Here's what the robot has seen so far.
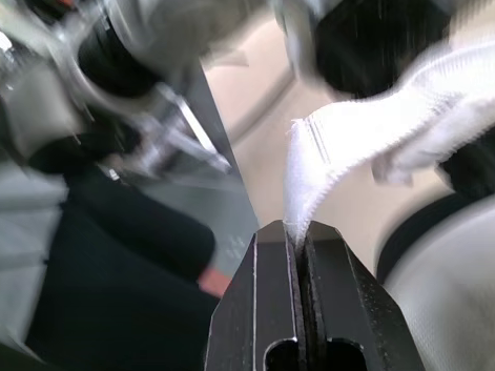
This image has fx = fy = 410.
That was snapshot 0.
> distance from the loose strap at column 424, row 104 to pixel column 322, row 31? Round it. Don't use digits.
Seven centimetres
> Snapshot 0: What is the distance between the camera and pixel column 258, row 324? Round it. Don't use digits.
Six centimetres
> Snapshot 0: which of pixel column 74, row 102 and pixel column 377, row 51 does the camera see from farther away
Pixel column 74, row 102
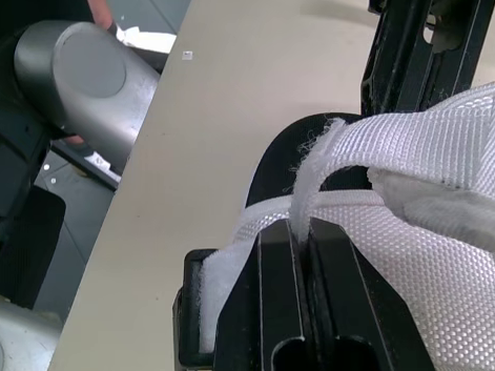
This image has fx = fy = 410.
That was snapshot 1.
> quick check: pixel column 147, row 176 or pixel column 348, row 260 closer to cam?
Pixel column 348, row 260
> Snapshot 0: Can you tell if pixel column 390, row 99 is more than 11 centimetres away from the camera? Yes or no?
No
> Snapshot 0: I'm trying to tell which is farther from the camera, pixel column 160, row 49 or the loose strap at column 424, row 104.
Pixel column 160, row 49
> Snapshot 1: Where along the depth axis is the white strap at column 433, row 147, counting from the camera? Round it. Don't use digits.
Seven centimetres
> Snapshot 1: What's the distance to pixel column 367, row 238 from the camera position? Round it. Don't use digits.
Ten centimetres
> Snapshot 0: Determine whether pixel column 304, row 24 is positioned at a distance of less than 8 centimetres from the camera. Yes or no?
No
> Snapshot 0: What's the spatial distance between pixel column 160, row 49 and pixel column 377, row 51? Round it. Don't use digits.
Twelve centimetres
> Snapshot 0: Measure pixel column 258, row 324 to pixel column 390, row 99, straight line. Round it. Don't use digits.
Five centimetres
